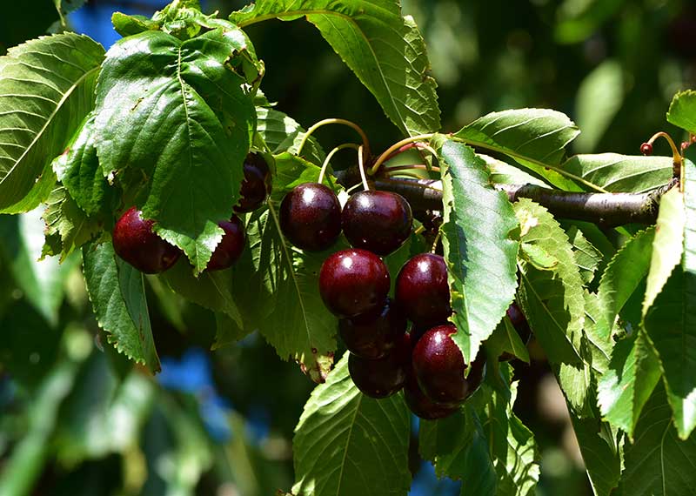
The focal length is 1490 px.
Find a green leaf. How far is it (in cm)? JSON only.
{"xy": [177, 131], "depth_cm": 46.1}
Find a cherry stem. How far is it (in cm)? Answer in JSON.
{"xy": [339, 123], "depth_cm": 55.6}
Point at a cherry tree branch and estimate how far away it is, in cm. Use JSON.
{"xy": [543, 196], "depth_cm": 52.5}
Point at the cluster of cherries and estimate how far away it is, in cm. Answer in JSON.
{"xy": [372, 301], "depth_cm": 47.6}
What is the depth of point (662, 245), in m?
0.43
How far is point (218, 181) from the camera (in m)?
0.46
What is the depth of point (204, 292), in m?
0.51
